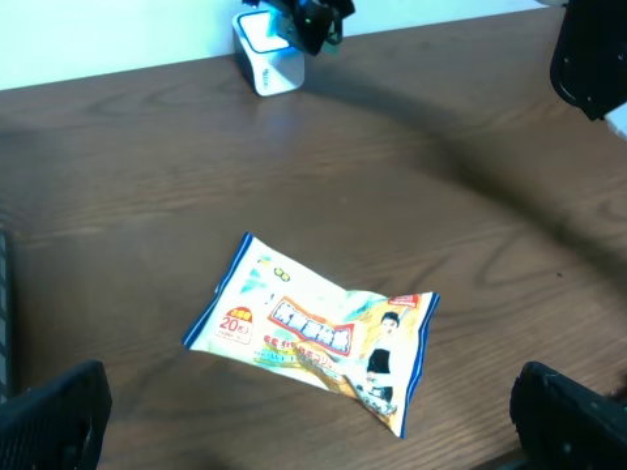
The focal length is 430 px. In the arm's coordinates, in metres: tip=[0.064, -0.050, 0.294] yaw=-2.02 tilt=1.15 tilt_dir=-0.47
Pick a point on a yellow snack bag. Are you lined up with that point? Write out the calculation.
Yellow snack bag: pixel (335, 337)
Where the gripper would land, going straight down: below the picture
Gap right in the picture: about 0.043 m
Gap up in the picture: about 0.154 m
Picture right, in the arm's axes = (cos(yaw), sin(yaw)) = (cos(-2.02), sin(-2.02)) = (-0.434, -0.901)
Picture up, in the arm's axes = (-sin(yaw), cos(yaw)) = (0.901, -0.434)
Move = gap right * picture right + gap up * picture up = 0.043 * (-0.434, -0.901) + 0.154 * (0.901, -0.434) = (0.120, -0.106) m
Goal = tip + move = (0.064, -0.050) + (0.120, -0.106) = (0.184, -0.156) m
Distance to move = sqrt(0.120^2 + (-0.106)^2) = 0.160 m
Lined up (within 0.02 m)? 0.160 >= 0.02, so no
